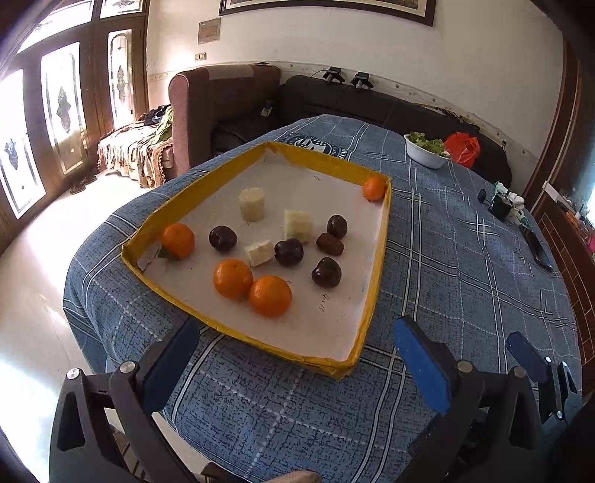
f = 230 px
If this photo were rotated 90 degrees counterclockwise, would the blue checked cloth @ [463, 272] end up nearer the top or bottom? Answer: top
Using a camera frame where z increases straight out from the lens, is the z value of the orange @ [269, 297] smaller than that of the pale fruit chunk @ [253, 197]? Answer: yes
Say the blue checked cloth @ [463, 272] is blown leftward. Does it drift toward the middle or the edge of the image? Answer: the middle
